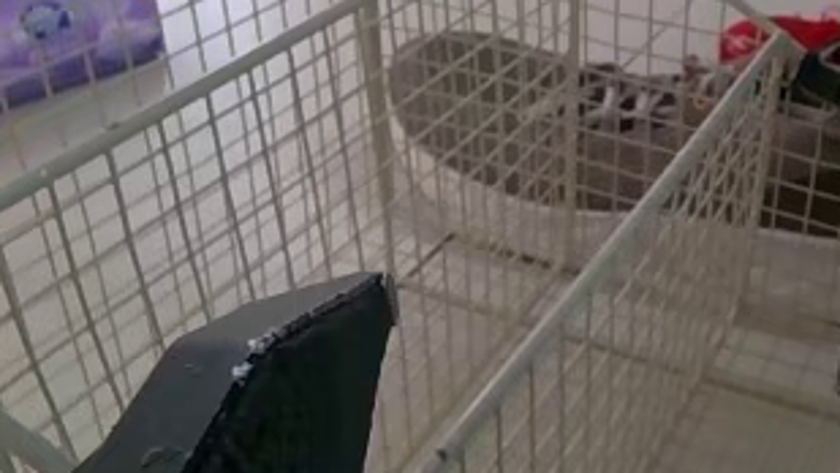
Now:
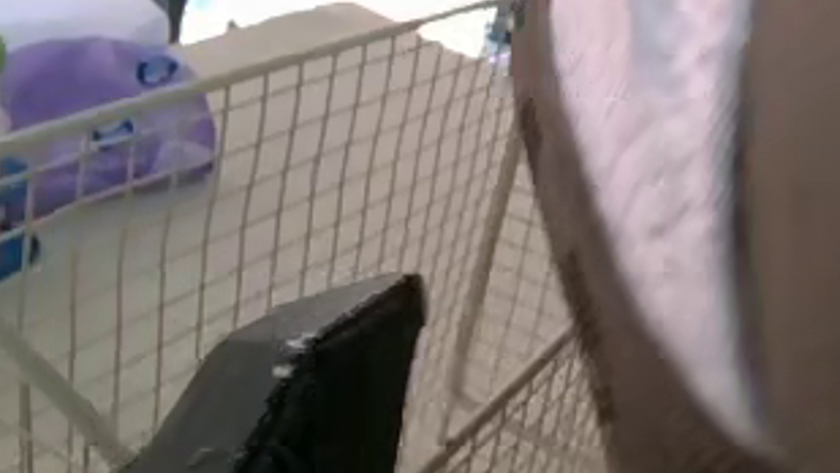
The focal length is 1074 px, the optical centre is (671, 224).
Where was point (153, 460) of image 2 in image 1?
on the gripper
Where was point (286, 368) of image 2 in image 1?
on the gripper
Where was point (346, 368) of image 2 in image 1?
on the gripper
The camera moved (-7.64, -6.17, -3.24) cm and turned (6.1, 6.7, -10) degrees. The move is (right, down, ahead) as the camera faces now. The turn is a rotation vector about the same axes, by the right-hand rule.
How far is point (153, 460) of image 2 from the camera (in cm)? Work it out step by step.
In image 1: it moves with the camera, so can't triangulate
Estimated depth ≈ 6.7 cm
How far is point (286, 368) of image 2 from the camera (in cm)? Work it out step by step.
In image 1: it moves with the camera, so can't triangulate
Estimated depth ≈ 7.4 cm
